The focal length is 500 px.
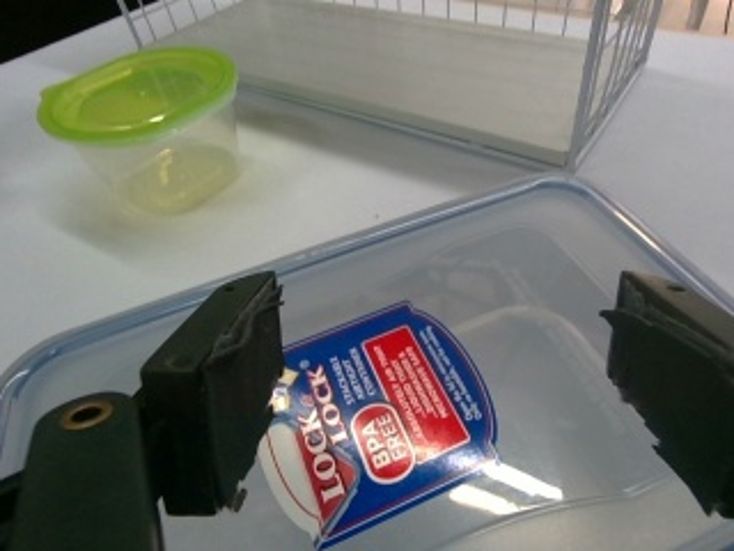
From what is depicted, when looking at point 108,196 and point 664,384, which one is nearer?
point 664,384

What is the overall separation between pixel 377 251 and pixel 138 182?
142 mm

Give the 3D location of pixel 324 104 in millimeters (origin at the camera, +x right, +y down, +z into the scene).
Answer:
(-30, -122, 360)

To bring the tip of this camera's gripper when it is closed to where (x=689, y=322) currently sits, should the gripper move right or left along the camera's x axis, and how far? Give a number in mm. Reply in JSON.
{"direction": "right", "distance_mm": 35}

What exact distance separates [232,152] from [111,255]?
0.09 metres

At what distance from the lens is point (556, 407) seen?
0.19 meters

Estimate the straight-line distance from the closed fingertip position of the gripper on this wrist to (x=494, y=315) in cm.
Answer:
11.6

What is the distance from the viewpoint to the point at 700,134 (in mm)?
288

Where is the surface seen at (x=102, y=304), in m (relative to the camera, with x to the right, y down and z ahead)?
(-0.133, 0.014, 0.260)

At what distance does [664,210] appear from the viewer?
249mm

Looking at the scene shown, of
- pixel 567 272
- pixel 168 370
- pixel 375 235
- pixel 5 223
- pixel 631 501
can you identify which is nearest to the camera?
pixel 168 370

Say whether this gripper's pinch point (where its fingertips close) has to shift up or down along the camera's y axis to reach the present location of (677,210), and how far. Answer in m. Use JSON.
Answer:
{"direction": "up", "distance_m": 0.041}

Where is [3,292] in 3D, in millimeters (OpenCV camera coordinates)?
(-190, 9, 275)

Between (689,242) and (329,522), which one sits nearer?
(329,522)

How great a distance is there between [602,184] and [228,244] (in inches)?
8.22

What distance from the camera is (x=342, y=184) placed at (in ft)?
0.99

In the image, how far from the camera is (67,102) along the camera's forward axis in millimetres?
279

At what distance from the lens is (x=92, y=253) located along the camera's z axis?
288 millimetres

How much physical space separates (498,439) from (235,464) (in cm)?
12.8

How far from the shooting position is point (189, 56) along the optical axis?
29.6 cm

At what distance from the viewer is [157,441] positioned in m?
0.07

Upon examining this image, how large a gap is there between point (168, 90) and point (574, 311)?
0.25 meters

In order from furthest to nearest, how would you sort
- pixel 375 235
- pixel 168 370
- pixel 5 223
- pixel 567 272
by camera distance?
pixel 5 223 → pixel 375 235 → pixel 567 272 → pixel 168 370

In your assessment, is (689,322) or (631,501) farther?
(631,501)

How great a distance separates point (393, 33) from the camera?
411 millimetres

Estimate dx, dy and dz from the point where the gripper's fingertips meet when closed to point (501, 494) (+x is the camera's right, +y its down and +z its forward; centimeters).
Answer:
(2.9, 6.9, 5.7)

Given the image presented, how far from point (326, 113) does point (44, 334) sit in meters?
0.22
